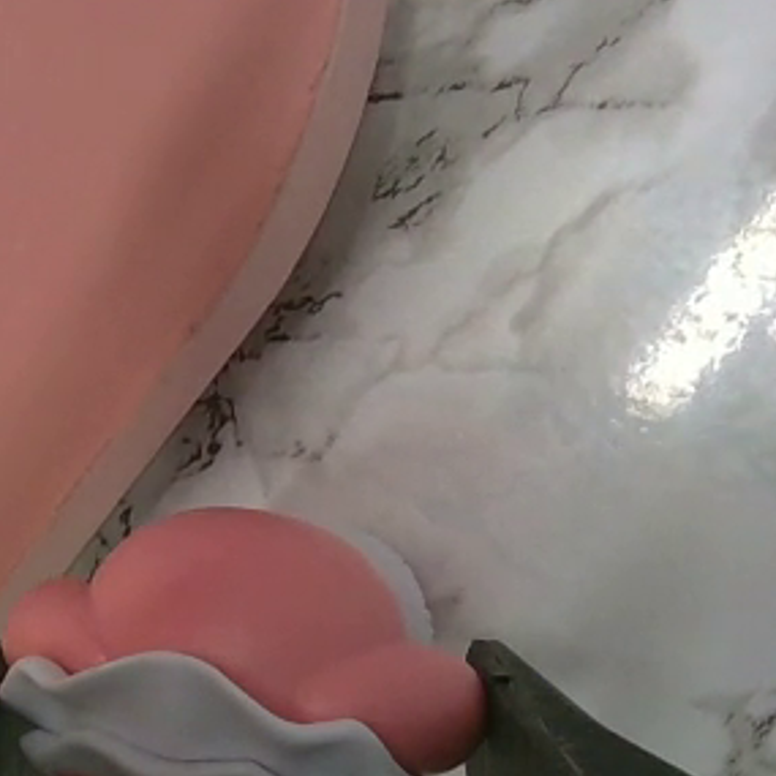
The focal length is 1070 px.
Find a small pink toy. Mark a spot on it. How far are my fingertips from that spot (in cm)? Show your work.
Where the fingertips would meet: pixel (255, 672), depth ≈ 14.9 cm
Small pink toy: pixel (240, 687), depth ≈ 11.9 cm
Forward = object depth − fingertip depth = 11.9 − 14.9 = -3.0 cm
Right of the fingertips ≈ 0.0 cm
Down from the fingertips ≈ -0.2 cm
Straight-line distance = √(forward² + right² + down²) = √((-3.0)² + 0.0² + (-0.2)²) = 3.0 cm
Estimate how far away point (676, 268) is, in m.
0.156
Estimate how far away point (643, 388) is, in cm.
15.9
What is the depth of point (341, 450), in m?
0.177
